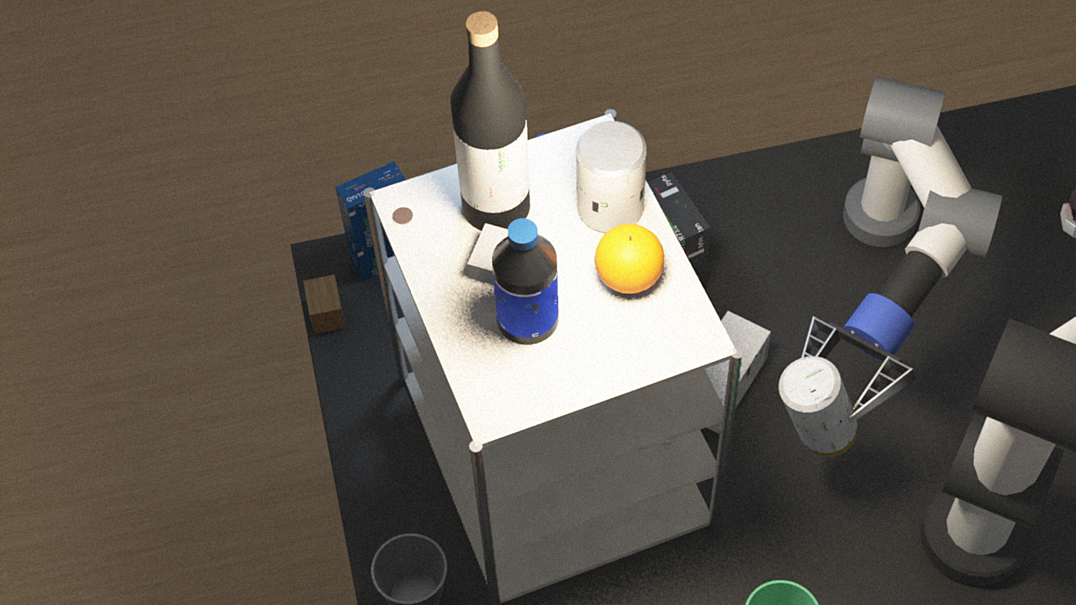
Using depth, how far is the bottle at (526,284) from the block at (323,304) in metres? Answer in JSON.
Answer:
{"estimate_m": 0.63}
For this image, determine the depth of the block at (323,304). [metres] Answer in JSON.
Answer:
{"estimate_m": 2.29}
Determine whether the spot at (392,590) is located at a distance greater than 3.1 meters from the camera. Answer in JSON.
Answer:
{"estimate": false}
Tell which is farther away: the spot at (1075,77) or the spot at (523,362). Answer in JSON.
Answer:
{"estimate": "spot at (1075,77)"}
By how much does the camera's distance to the spot at (696,478) exceed its distance to the bottle at (526,284) in metres? Answer in JSON.
Answer:
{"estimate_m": 0.31}
